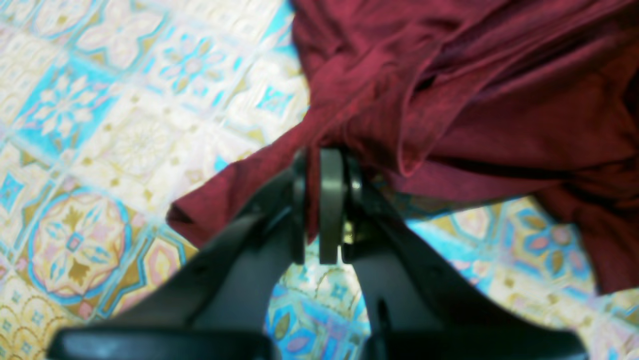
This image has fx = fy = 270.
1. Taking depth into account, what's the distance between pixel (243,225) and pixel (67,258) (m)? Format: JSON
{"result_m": 0.227}
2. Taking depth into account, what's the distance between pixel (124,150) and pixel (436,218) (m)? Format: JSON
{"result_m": 0.274}
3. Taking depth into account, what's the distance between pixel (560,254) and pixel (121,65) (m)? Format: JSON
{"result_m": 0.425}
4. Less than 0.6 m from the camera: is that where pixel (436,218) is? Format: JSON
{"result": true}
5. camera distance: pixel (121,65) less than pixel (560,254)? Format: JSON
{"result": false}
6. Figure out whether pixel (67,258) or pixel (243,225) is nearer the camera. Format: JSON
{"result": "pixel (243,225)"}
